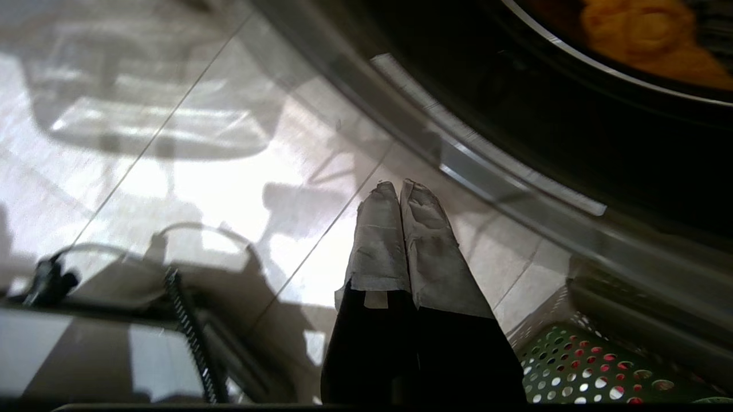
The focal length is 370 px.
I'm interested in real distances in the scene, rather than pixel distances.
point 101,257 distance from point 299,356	42 cm.
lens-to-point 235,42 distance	66 cm.
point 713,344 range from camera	42 cm.
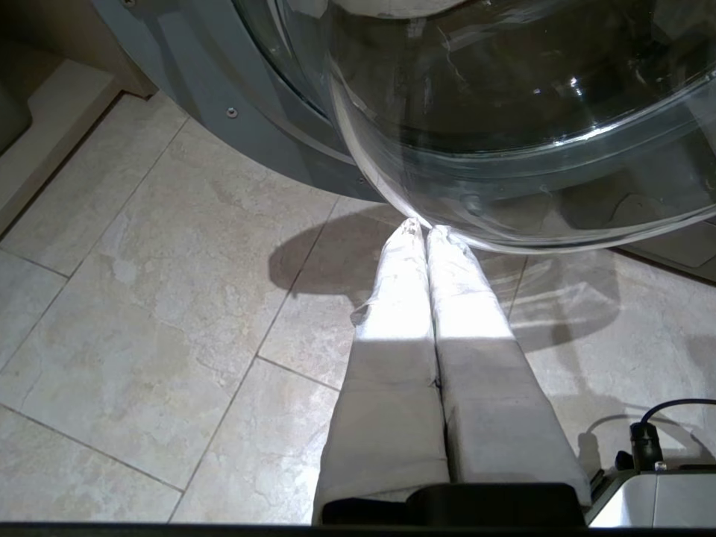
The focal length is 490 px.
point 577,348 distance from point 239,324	56 cm.
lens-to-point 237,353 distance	80 cm.
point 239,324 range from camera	82 cm.
